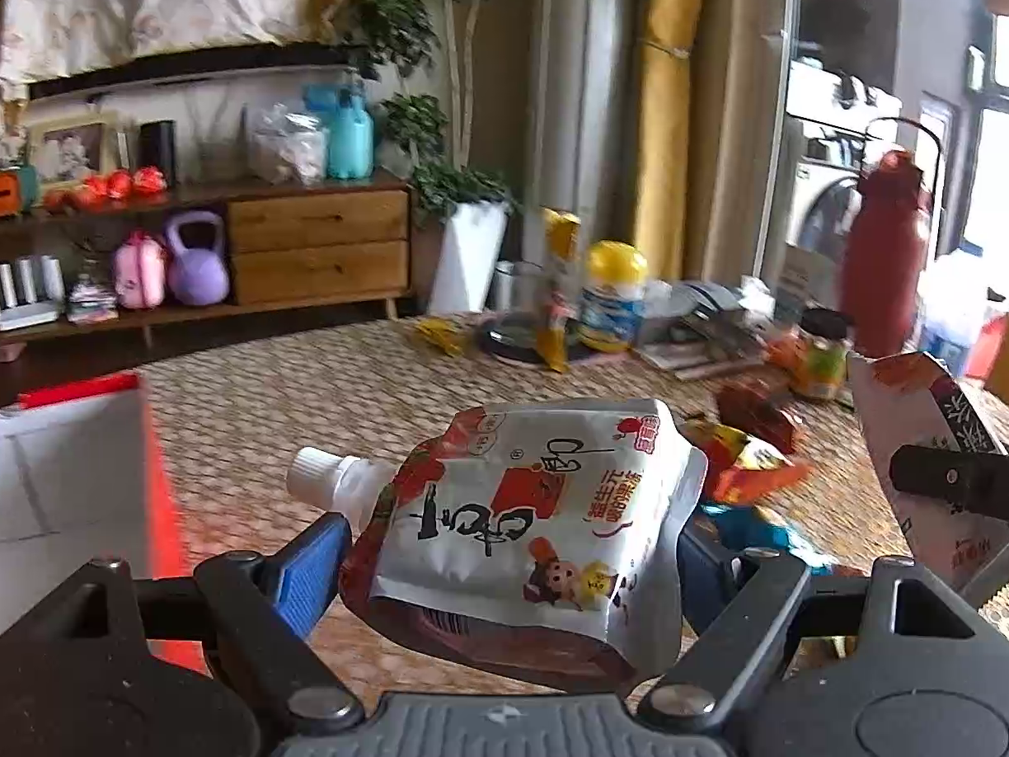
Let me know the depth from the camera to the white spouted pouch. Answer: Close to 12.2 cm.
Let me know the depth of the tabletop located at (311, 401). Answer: Close to 51.9 cm.
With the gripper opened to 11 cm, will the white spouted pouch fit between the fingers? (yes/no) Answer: Yes.
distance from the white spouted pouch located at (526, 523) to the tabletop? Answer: roughly 43.3 cm
